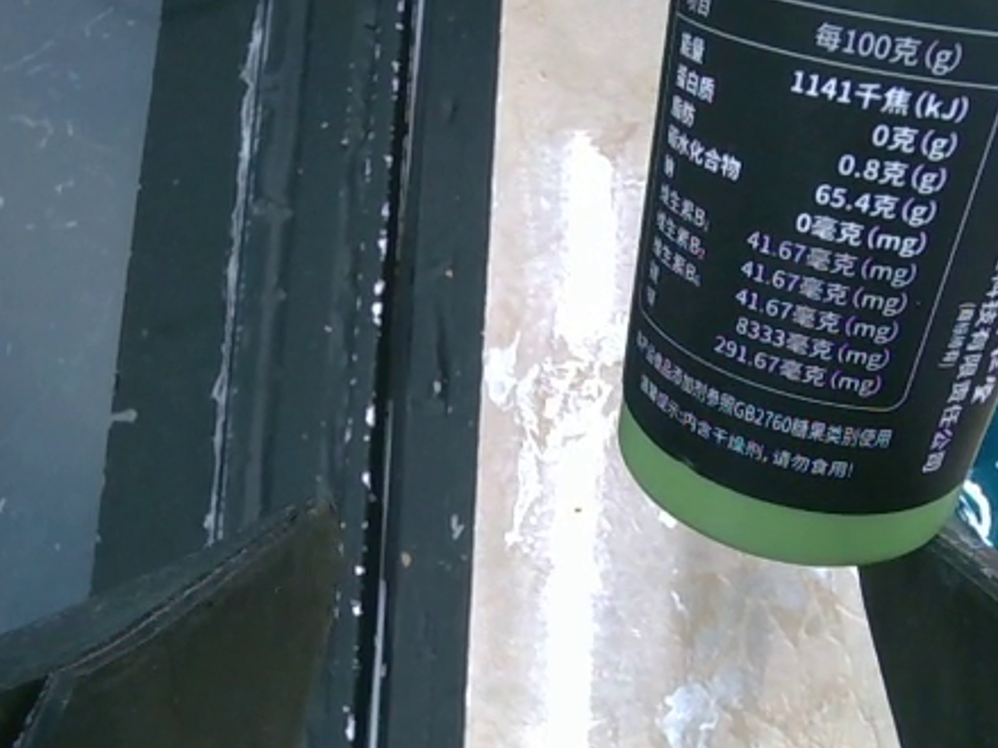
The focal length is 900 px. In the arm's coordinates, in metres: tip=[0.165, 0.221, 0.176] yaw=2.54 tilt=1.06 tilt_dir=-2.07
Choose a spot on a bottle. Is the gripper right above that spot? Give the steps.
Bottle: at (908, 23)
Going straight down, the gripper lands at: (687, 543)
Gap right in the image: about 0.043 m
Gap up in the image: about 0.040 m
Image right, in the arm's axes = (cos(yaw), sin(yaw)) = (cos(2.54), sin(2.54)) = (-0.824, 0.566)
Image up, in the arm's axes = (-sin(yaw), cos(yaw)) = (-0.566, -0.824)
Move = gap right * image right + gap up * image up = 0.043 * (-0.824, 0.566) + 0.040 * (-0.566, -0.824) = (-0.058, -0.009) m
Goal = tip + move = (0.165, 0.221) + (-0.058, -0.009) = (0.107, 0.212) m
Length of the move = sqrt((-0.058)^2 + (-0.009)^2) = 0.059 m
Lined up (within 0.02 m)? 0.059 >= 0.02, so no
